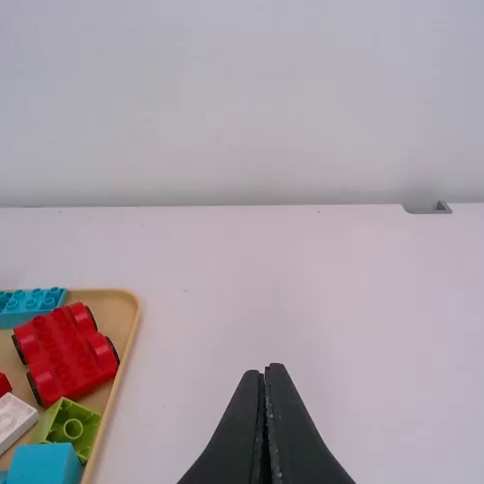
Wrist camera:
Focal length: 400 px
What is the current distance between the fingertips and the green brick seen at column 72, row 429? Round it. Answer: 23 centimeters.
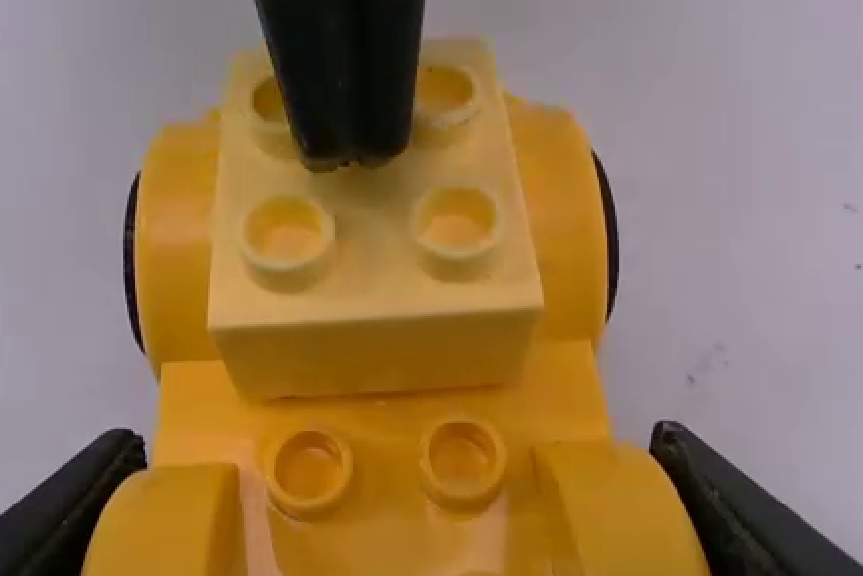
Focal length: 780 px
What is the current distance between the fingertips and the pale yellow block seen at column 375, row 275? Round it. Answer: 3 centimeters.
